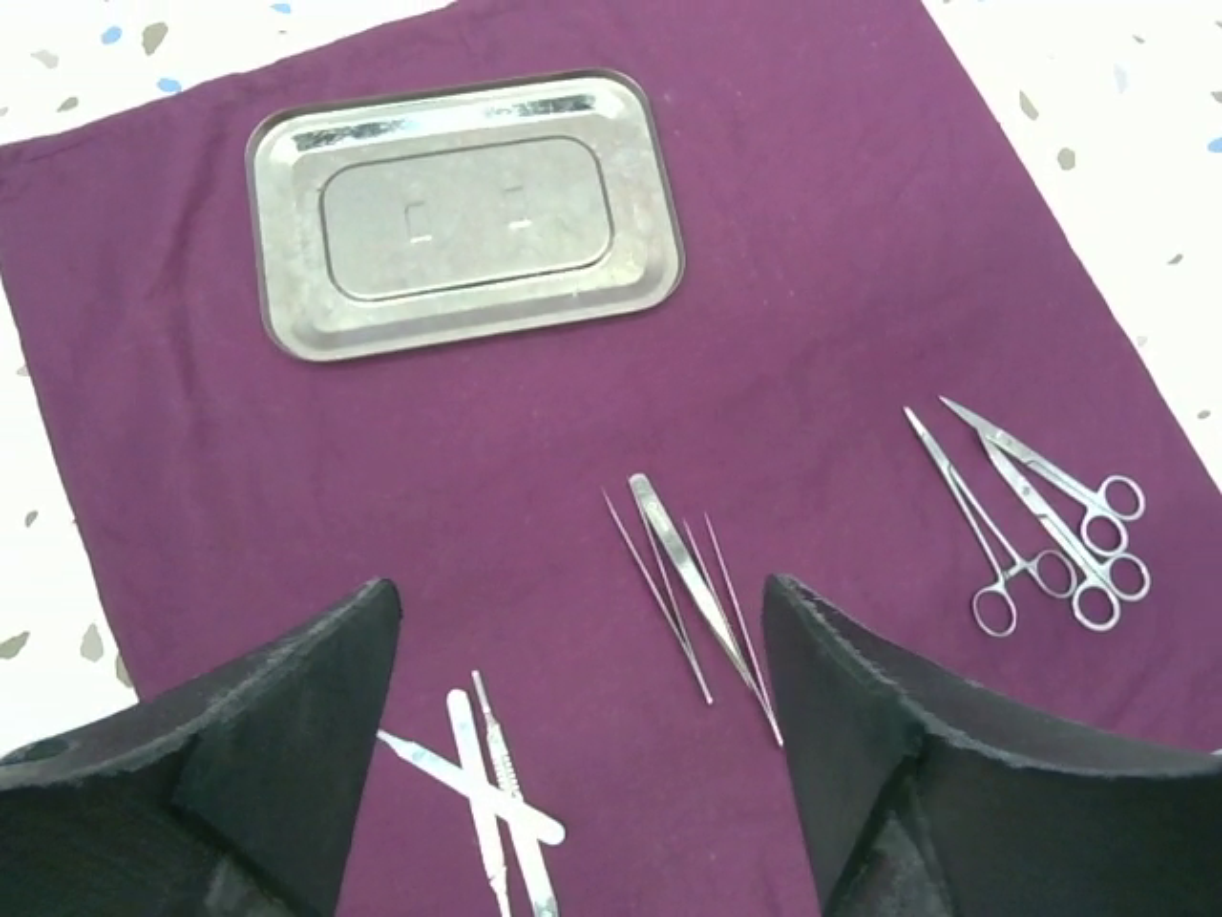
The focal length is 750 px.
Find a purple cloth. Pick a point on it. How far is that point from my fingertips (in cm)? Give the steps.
Where the fingertips would meet: at (582, 588), depth ~ 14.8 cm
Purple cloth: at (881, 262), depth ~ 46.3 cm
Ahead = object depth - fingertip depth = 46.3 - 14.8 = 31.5 cm
Right of the fingertips ~ 16.9 cm
Down from the fingertips ~ -15.1 cm
Total distance = sqrt(ahead**2 + right**2 + down**2) = sqrt(31.5**2 + 16.9**2 + (-15.1)**2) = 38.8 cm
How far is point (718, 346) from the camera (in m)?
0.44
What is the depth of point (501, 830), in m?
0.38
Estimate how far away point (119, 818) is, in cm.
6.3
